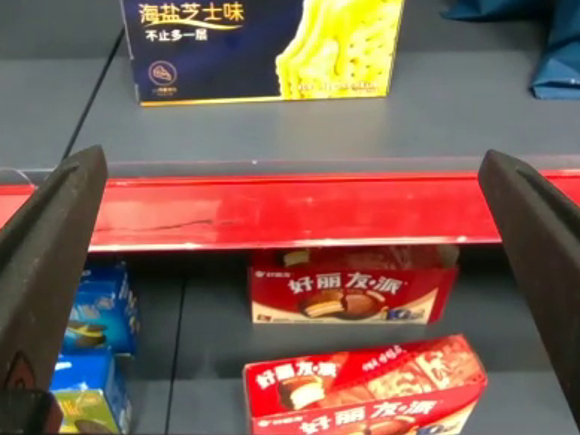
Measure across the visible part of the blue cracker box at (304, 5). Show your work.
Actual size ≈ 16.6 cm
Endpoints: (123, 11), (403, 2)
Size in the image = √((403 − 123)² + (11 − 2)²) = 280 px
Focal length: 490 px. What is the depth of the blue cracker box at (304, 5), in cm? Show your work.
Depth = focal length × actual size ÷ size in the image = 490 × 16.6 ÷ 280 = 29.1 cm
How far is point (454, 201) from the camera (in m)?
0.279
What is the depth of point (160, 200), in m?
0.275
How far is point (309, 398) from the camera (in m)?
0.478
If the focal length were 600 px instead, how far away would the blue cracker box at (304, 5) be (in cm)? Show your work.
Depth = focal length × actual size ÷ size in the image = 600 × 16.6 ÷ 280 = 35.6 cm
